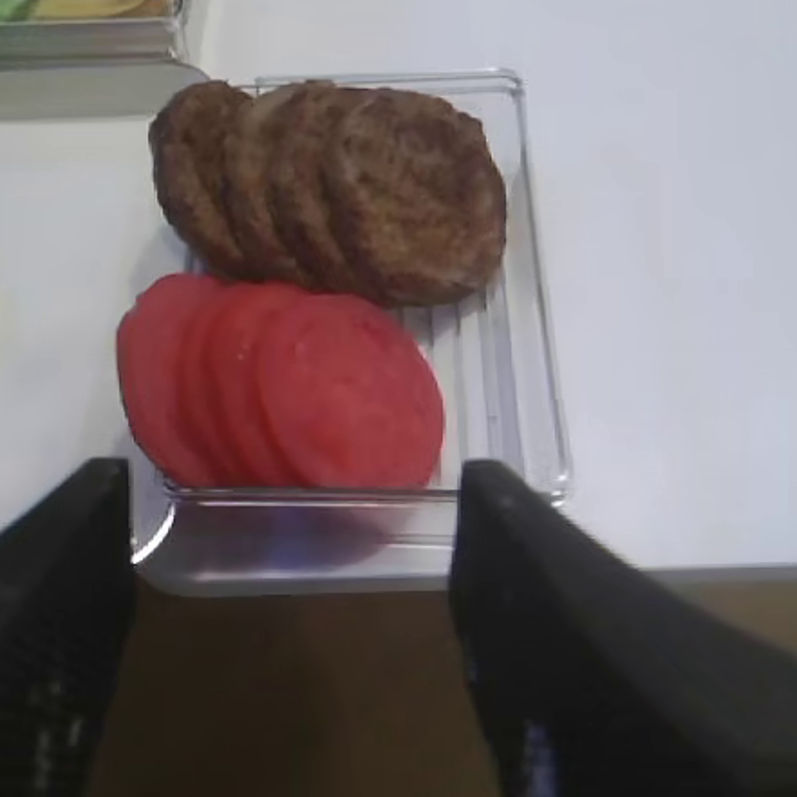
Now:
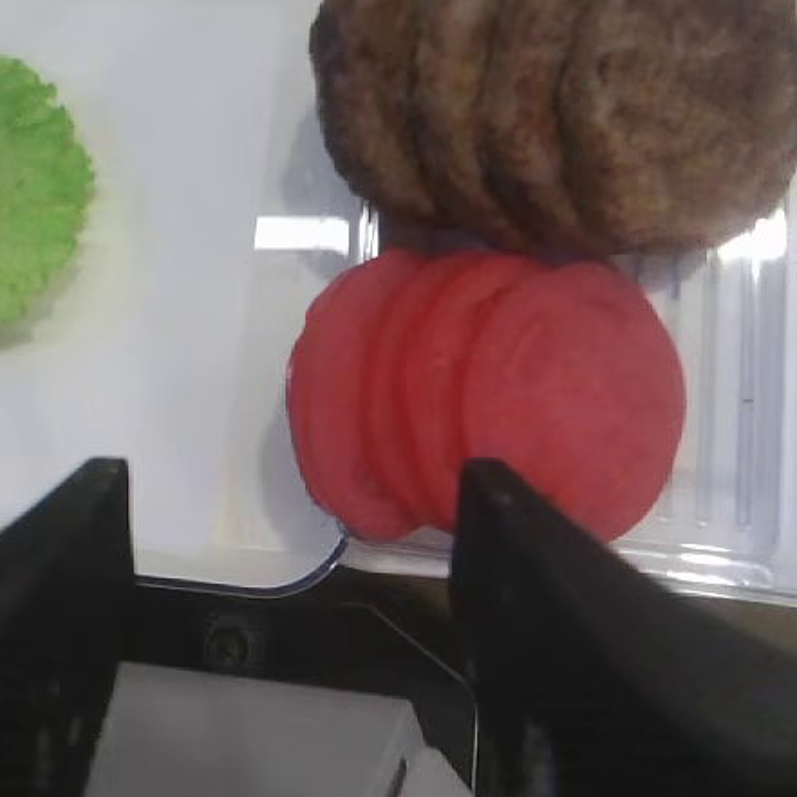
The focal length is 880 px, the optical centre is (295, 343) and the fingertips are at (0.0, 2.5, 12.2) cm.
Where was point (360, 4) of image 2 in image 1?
[186, 107]
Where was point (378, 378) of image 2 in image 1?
[189, 351]
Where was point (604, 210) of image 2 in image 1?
[359, 243]
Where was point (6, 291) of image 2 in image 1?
out of view
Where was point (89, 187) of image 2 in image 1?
out of view
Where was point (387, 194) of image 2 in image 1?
[203, 233]
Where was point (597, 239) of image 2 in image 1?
[360, 278]
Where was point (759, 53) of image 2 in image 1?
[464, 170]
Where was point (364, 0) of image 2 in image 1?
[188, 105]
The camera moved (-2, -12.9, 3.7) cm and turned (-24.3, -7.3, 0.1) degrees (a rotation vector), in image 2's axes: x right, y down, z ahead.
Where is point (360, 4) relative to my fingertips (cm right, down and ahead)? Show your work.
Match in image 1: (186, 107)
Lens distortion: small
Corrected for the turn = (186, 107) rotated by (24.3, 7.3, -0.1) degrees = (287, -373)
Shift in y = -373 - 4 = -377 px
Pixels from centre = -373 - 343 = -716 px
Depth = (focal length × move down - pixels from centre × move ahead) / shift = (880 × (-12.9) - (-716) × 3.7) / (-377) = (-11352 - (-2649.2)) / (-377) = -8702.8 / (-377) = 23.1 cm
Right of the camera = (x - centre x) × depth / focal length = (360 - 295) × 23.1 / 880 = 1.7 cm
Down from the camera = (y - centre y) × depth / focal length = (4 - 343) × 23.1 / 880 = -8.9 cm
From the fingertips = (right, down, depth) - fingertips = (1.7, -8.9, 23.1) - (0.0, 2.5, 12.2) = (1.7, -11.4, 10.9) cm
Between the fingers? no
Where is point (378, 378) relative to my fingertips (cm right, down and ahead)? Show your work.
Match in image 1: (189, 351)
Lens distortion: small
Corrected for the turn = (189, 351) rotated by (24.3, 7.3, -0.1) degrees = (299, -44)
Shift in y = -44 - 378 = -422 px
Pixels from centre = -44 - 343 = -387 px
Depth = (focal length × move down - pixels from centre × move ahead) / shift = (880 × (-12.9) - (-387) × 3.7) / (-422) = (-11352 - (-1431.9)) / (-422) = -9920.1 / (-422) = 23.5 cm
Right of the camera = (x - centre x) × depth / focal length = (378 - 295) × 23.5 / 880 = 2.2 cm
Down from the camera = (y - centre y) × depth / focal length = (378 - 343) × 23.5 / 880 = 0.9 cm
From the fingertips = (right, down, depth) - fingertips = (2.2, 0.9, 23.5) - (0.0, 2.5, 12.2) = (2.2, -1.6, 11.3) cm
Between the fingers? no
